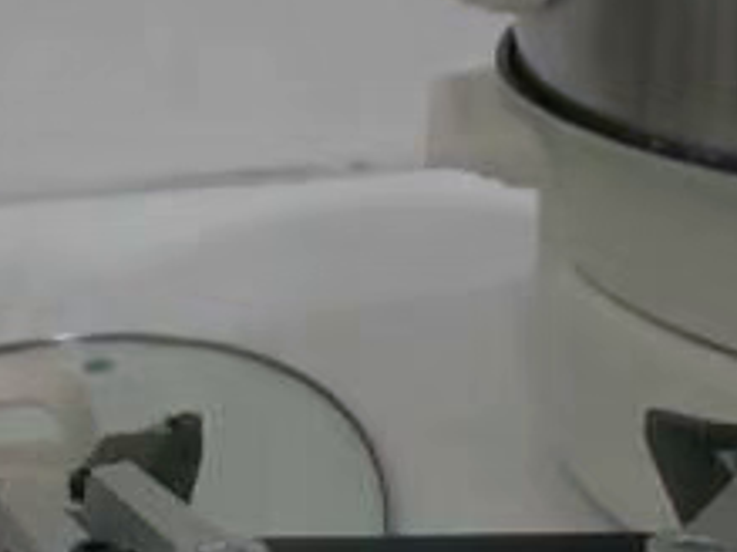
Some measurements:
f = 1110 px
The distance from the camera to the point at x=671, y=247 is 31.0 cm.
The point at x=55, y=220 and the point at x=287, y=345 sit about 22.4 cm from each other.
The camera is separated from the point at x=287, y=345 by 51.4 cm.
Between the point at x=233, y=163 and the point at x=725, y=254, the distance is 44.5 cm.
Between the point at x=661, y=21 and the point at x=455, y=442, the distance is 20.9 cm.
Comparing the point at x=725, y=254 and the point at x=55, y=220, the more distant object is the point at x=55, y=220.
